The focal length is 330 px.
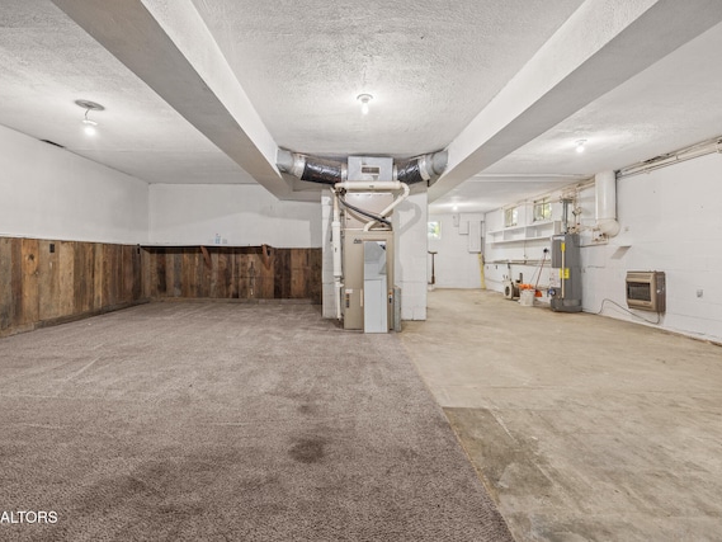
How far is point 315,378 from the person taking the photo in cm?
254

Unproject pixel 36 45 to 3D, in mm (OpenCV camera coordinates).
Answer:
(-2359, -1639, 2281)

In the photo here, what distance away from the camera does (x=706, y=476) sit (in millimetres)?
1507

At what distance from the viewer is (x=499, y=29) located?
2253 mm

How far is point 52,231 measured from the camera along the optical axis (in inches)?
178

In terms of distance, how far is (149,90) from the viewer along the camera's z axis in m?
2.96

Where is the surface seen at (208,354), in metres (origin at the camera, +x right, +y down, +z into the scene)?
(-1.49, 0.81, 3.12)

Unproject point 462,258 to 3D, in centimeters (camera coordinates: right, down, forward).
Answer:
(323, -41, 1059)

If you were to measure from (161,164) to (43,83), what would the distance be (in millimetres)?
2575

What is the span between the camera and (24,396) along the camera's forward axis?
2092 millimetres

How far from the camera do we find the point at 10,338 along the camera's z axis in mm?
3722

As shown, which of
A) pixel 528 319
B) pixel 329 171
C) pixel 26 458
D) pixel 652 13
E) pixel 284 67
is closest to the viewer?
pixel 26 458

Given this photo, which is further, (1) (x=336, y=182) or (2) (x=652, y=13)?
(1) (x=336, y=182)

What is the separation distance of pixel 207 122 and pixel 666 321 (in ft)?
20.8

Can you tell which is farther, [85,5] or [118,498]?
[85,5]

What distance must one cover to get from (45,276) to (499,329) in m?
6.33

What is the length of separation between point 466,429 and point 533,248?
24.3ft

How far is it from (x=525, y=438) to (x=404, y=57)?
2.69 m

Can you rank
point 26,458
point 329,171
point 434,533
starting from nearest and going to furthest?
point 434,533, point 26,458, point 329,171

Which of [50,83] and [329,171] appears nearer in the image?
[50,83]

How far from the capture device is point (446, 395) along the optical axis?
7.62ft

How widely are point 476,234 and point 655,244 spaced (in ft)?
18.3

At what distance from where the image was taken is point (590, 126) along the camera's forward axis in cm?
378
